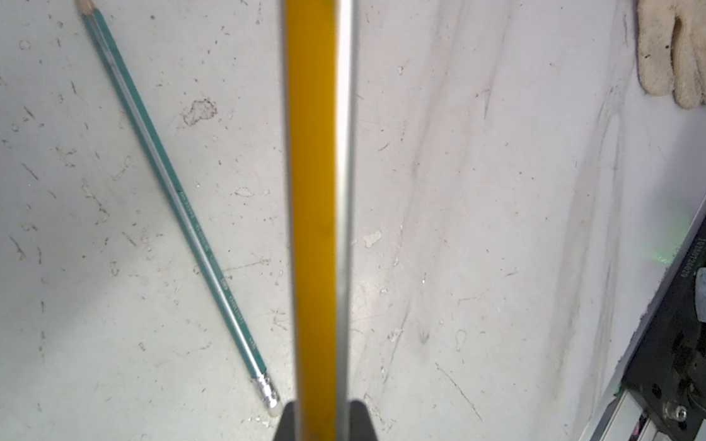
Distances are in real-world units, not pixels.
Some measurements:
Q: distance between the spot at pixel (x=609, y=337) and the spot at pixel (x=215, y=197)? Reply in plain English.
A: I get 10.2in.
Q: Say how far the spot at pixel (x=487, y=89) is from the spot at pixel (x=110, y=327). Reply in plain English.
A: They're about 8.5in apart.
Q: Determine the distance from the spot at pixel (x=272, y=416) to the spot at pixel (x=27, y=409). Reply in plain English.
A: About 3.7in.
